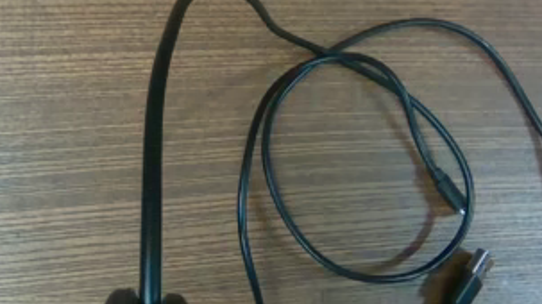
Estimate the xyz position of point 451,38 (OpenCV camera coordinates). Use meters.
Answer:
(0.087, -0.057, 0.309)

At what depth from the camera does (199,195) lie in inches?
10.24

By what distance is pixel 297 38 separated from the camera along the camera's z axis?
11.03 inches

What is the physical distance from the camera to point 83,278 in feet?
0.79

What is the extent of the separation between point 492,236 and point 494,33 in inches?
3.99

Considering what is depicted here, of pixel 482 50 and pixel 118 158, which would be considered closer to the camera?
pixel 118 158

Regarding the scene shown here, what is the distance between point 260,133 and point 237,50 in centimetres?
4.0

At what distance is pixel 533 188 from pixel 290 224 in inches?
5.02

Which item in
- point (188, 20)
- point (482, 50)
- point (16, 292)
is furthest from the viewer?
point (482, 50)

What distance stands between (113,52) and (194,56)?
37 mm

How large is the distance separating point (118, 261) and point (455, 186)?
0.16 metres

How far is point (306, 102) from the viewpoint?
0.920 ft

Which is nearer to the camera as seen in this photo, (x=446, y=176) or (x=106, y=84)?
(x=106, y=84)

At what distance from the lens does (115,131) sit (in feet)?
0.82

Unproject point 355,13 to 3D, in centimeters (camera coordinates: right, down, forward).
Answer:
(3.9, -6.8, 29.2)

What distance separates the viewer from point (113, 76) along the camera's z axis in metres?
0.25

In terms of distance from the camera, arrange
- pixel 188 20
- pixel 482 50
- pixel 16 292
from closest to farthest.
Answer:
pixel 16 292
pixel 188 20
pixel 482 50

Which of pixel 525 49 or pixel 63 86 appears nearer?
pixel 63 86

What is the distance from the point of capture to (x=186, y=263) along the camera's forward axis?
0.839 ft

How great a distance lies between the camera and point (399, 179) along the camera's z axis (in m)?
0.29

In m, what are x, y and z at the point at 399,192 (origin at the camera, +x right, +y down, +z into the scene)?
(0.058, 0.018, 0.292)

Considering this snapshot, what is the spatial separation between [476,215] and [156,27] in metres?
0.18

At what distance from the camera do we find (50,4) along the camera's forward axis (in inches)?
9.61
